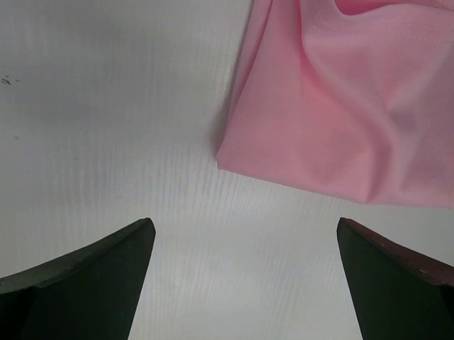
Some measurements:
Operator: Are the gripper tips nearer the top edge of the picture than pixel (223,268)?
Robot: Yes.
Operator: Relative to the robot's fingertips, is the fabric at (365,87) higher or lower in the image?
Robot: The fabric at (365,87) is higher in the image.
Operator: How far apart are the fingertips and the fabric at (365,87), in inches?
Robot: Distance is 5.7 inches.
